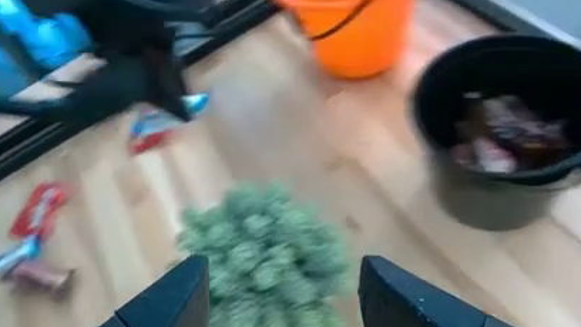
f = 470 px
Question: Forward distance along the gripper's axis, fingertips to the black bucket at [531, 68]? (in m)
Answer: 0.314 m

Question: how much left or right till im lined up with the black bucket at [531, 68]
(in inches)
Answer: right: 9.0 in

